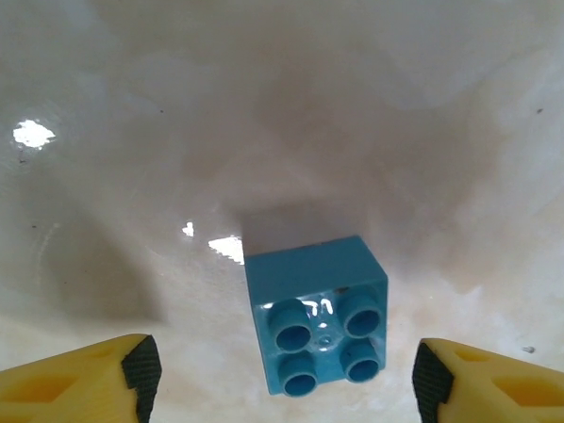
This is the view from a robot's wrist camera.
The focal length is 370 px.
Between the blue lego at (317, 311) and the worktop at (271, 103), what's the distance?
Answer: 48 mm or so.
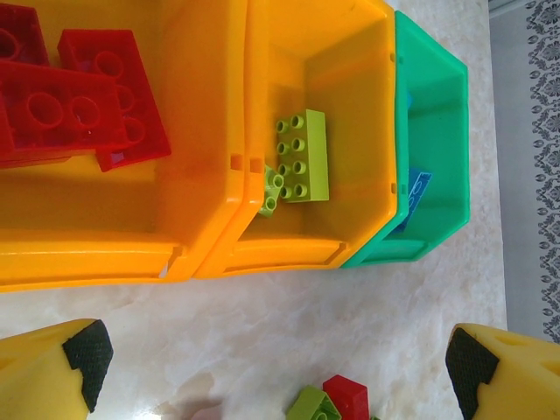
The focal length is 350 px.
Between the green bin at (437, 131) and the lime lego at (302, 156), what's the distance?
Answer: 156 mm or so.
